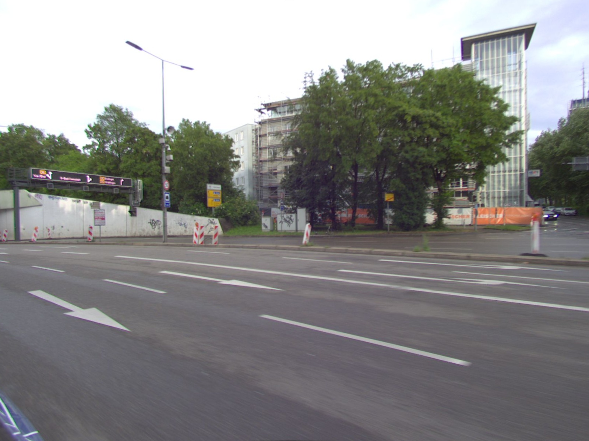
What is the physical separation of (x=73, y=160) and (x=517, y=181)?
65026mm

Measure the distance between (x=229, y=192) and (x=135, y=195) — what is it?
1209cm

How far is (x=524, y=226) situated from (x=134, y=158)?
1787 inches

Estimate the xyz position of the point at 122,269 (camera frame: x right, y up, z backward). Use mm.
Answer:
(-5128, -1419, -10900)

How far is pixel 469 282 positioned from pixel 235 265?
6.25m

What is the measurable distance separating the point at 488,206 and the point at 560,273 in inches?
1656

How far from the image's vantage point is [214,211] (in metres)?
39.1

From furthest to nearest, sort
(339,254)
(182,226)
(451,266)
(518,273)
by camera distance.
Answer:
(182,226) > (339,254) > (451,266) > (518,273)

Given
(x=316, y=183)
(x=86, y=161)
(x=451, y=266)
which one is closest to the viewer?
(x=451, y=266)

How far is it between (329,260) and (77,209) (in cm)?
4955

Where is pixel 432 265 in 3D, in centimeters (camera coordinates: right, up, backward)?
(371, -119, -993)

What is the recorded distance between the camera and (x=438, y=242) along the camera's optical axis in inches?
777

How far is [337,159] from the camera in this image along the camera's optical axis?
95.2ft

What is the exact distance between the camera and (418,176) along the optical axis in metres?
29.0

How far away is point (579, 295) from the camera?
20.0ft

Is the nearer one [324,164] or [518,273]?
[518,273]

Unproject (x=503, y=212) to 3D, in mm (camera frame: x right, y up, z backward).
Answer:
(22918, 881, -40498)

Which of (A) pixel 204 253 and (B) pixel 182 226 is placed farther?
(B) pixel 182 226

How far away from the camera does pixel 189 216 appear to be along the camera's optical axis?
39.9 metres

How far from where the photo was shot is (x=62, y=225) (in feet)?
170

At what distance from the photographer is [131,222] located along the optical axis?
4468cm

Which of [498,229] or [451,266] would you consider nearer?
[451,266]

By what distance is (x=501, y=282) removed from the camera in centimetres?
734
